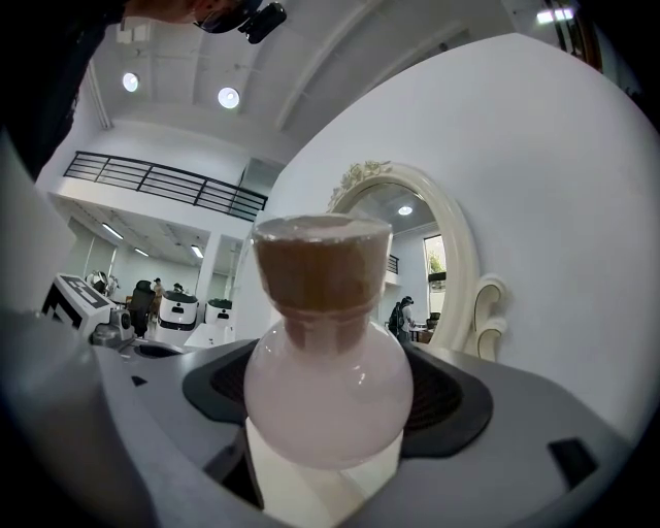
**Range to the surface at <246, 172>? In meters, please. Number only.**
3.610

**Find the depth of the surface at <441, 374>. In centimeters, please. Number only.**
5.7

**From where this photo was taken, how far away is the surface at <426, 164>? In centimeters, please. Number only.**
31.6

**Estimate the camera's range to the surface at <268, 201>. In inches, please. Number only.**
117.9

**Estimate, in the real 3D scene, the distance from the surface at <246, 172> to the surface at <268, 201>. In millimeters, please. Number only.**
1689

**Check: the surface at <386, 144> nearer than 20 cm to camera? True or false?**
False.

